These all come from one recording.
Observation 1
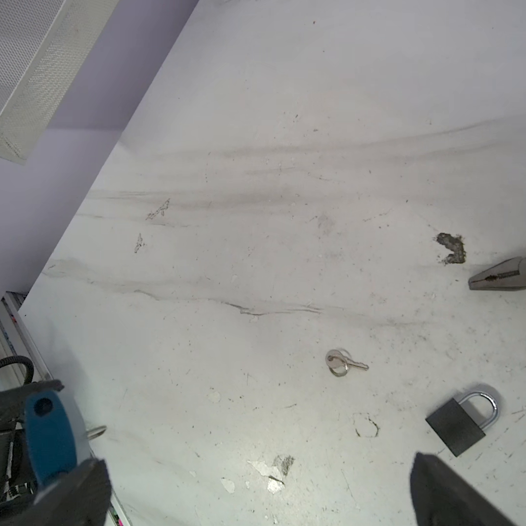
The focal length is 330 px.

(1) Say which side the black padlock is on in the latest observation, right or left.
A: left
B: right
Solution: B
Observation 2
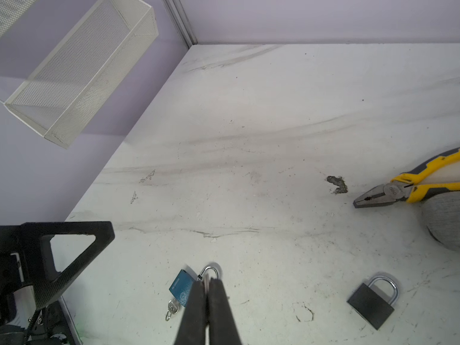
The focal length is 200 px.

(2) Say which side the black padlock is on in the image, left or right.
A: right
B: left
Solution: A
